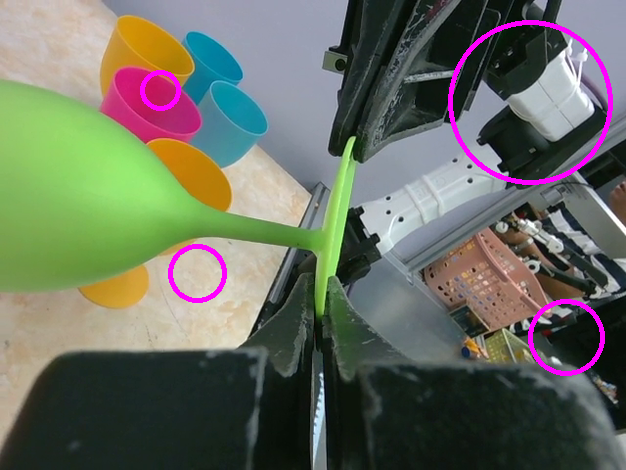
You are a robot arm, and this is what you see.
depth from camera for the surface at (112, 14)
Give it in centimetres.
68.0

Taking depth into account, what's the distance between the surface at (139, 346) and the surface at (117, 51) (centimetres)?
29.2

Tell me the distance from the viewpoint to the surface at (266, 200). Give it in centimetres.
68.0

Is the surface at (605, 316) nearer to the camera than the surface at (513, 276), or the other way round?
surface at (513, 276)

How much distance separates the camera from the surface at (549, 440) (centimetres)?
3.0

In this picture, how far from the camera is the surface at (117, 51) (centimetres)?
37.3

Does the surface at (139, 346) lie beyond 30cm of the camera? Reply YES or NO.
YES

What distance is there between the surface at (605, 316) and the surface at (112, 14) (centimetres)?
518.7

